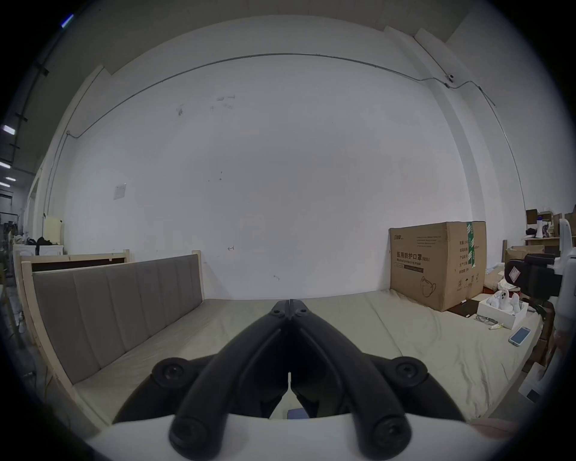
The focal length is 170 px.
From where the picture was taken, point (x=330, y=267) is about 1.216 meters away.
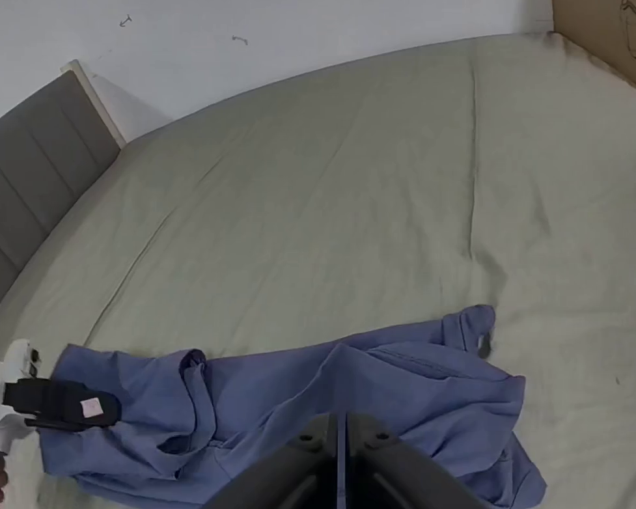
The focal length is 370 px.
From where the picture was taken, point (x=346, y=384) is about 0.257 meters away.
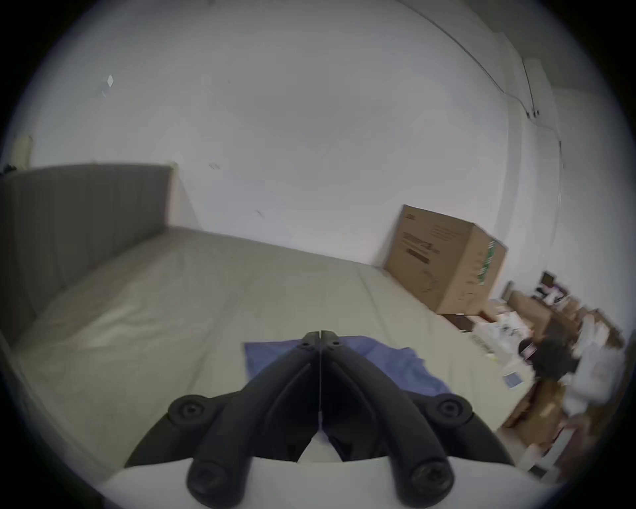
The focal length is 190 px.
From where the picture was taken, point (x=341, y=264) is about 1.108 meters away.
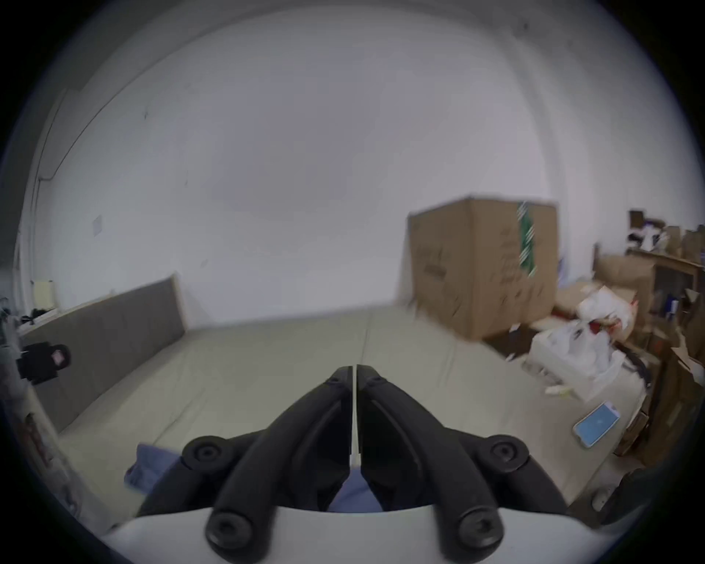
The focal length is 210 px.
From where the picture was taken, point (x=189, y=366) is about 0.684 meters away.
